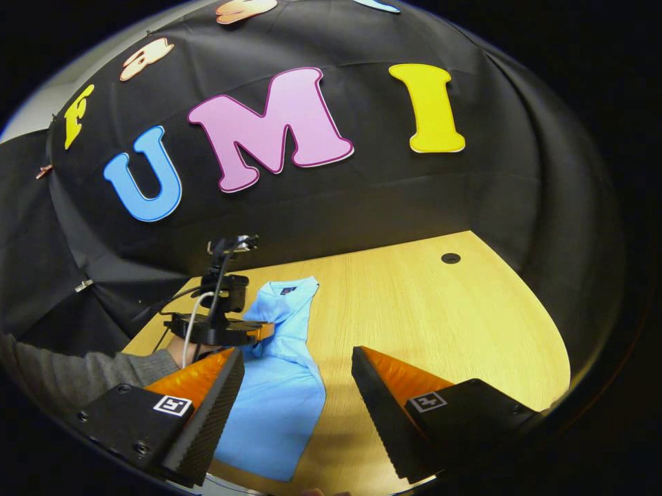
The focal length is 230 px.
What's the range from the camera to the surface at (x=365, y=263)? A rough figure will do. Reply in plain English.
The scene depth at the surface at (x=365, y=263) is 24 in.
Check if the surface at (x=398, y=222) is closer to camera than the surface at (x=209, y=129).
No.
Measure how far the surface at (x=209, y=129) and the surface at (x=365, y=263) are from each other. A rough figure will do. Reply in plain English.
The surface at (x=365, y=263) lies at a distance from the surface at (x=209, y=129) of about 23 in.
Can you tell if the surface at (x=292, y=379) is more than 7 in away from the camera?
Yes.
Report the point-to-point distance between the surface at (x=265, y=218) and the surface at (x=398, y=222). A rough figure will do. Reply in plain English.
The straight-line distance between the surface at (x=265, y=218) and the surface at (x=398, y=222) is 15 in.
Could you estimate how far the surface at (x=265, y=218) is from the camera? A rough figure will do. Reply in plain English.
Relative to the camera, the surface at (x=265, y=218) sits at a depth of 24 in.
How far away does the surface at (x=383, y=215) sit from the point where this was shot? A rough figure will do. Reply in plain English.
The range from the camera to the surface at (x=383, y=215) is 24 in.
